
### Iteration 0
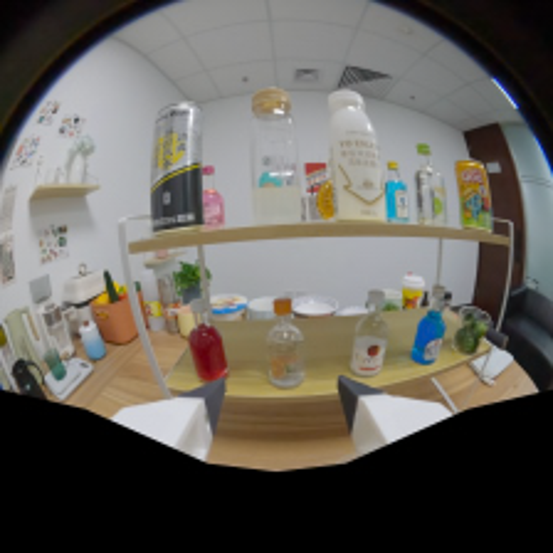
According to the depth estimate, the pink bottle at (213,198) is 28.2 centimetres from the camera.
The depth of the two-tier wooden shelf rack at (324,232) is 16.1 centimetres.

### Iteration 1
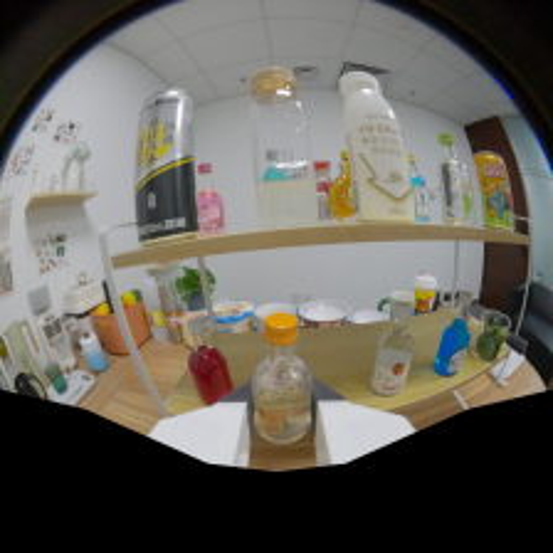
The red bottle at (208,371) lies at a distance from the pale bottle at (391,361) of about 16.7 centimetres.
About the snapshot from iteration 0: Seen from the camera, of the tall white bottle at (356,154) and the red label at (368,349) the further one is the red label.
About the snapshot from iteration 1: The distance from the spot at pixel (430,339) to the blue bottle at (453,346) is 10.2 centimetres.
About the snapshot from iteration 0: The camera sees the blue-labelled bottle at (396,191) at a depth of 25.9 centimetres.
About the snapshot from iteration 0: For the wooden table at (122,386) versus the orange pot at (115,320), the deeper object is the orange pot.
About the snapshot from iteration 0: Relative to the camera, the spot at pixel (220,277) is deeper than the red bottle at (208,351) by 190.5 centimetres.
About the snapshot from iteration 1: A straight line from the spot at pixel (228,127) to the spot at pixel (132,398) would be 224.0 centimetres long.
